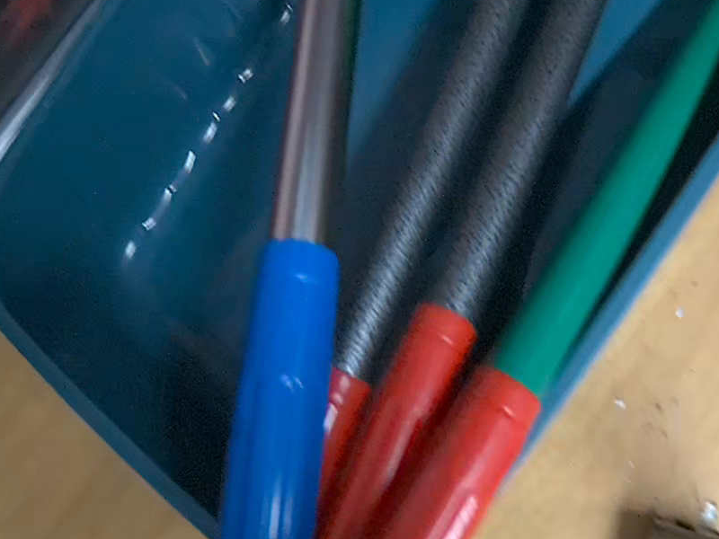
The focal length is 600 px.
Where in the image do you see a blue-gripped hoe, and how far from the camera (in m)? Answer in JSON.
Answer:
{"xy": [275, 441], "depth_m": 0.179}

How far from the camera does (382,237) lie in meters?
0.232

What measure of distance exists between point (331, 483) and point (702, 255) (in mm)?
185

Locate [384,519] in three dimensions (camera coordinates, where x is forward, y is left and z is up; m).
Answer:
(0.185, -0.008, -0.074)

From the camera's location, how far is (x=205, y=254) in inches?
13.13

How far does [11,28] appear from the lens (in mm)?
396

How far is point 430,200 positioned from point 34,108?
0.174 metres

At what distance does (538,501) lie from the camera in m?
0.252

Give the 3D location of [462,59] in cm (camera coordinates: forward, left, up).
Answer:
(25.3, -4.4, 7.9)

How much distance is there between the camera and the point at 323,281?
196mm

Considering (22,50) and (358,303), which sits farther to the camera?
(22,50)

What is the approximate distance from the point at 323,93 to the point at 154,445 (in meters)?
0.141

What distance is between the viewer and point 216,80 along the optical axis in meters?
0.333

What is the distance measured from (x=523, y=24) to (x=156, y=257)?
0.212m

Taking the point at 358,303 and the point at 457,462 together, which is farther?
the point at 358,303

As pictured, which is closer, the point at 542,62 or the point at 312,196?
the point at 312,196

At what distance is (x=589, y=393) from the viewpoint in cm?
25.5

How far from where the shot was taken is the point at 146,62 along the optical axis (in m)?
0.308
